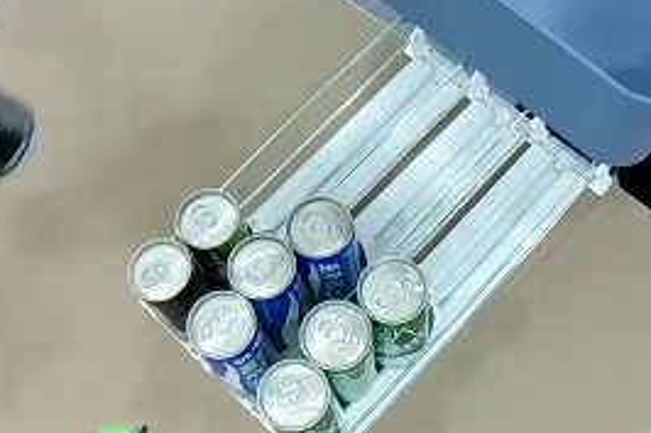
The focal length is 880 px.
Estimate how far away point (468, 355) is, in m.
0.752
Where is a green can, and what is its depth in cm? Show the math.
Pixel: (395, 297)
Edges: (370, 318), (428, 301)
Size in pixels = √((428 − 370)² + (318 − 301)²) = 60 px
Real size ≈ 4.4 cm
Distance = focal length × real size ÷ size in pixels = 880 × 4.4 ÷ 60 = 64.5 cm
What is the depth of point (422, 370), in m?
0.749
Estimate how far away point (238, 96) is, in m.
0.877
